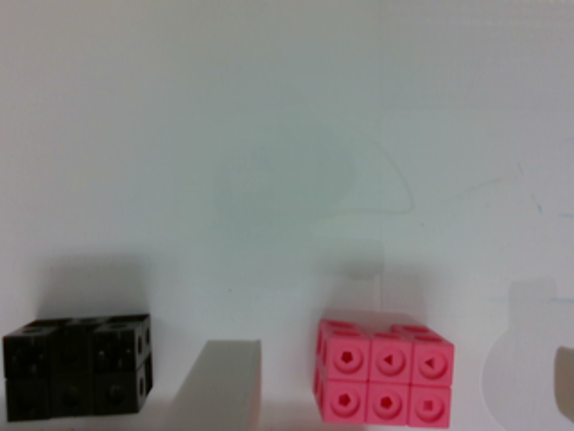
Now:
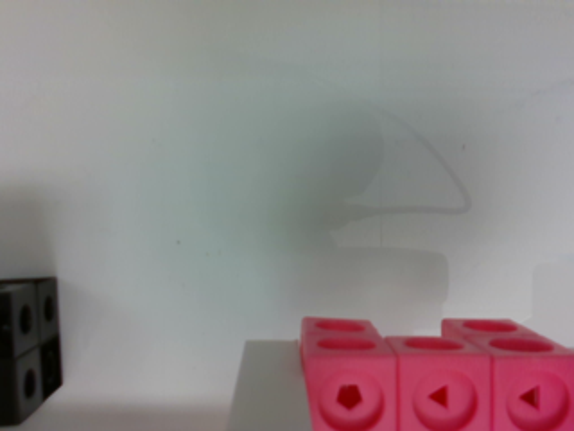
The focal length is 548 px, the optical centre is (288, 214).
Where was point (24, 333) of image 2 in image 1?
[139, 353]
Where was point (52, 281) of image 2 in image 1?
[148, 317]
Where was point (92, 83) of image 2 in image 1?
[175, 185]
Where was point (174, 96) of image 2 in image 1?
[229, 193]
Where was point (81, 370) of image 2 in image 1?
[165, 377]
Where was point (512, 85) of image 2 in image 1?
[457, 184]
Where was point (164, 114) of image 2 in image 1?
[222, 205]
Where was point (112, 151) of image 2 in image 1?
[187, 230]
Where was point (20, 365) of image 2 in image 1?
[138, 374]
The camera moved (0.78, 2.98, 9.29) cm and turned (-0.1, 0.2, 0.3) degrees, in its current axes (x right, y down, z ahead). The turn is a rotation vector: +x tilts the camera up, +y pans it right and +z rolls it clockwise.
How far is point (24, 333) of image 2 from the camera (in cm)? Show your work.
In image 1: (139, 353)
Lens distortion: small
Without the rotation = (139, 353) rotated by (0.1, -0.2, -0.3) degrees = (138, 353)
Shift in x = 138 − 24 = 114 px
Pixels from centre = 138 − 288 = -150 px
Depth = (focal length × move right − pixels from centre × move ahead) / shift = (548 × 0.78 − (-150) × 9.29) / 114 = (427.44 − (-1393.5)) / 114 = 1820.94 / 114 = 16.0 cm
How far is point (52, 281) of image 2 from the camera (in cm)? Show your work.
In image 1: (148, 317)
Lens distortion: small
Without the rotation = (148, 317) rotated by (0.1, -0.2, -0.3) degrees = (147, 317)
Shift in x = 147 − 52 = 95 px
Pixels from centre = 147 − 288 = -141 px
Depth = (focal length × move right − pixels from centre × move ahead) / shift = (548 × 0.78 − (-141) × 9.29) / 95 = (427.44 − (-1309.89)) / 95 = 1737.33 / 95 = 18.3 cm
